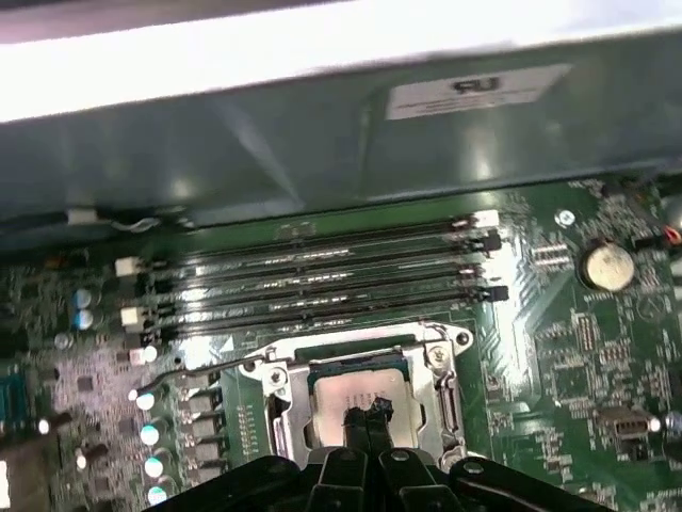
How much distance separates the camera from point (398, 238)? 188 mm
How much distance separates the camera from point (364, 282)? 188 mm
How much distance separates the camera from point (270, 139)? 93 mm
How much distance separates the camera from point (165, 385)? 190 mm
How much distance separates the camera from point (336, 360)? 183 mm
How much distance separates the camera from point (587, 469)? 186 mm
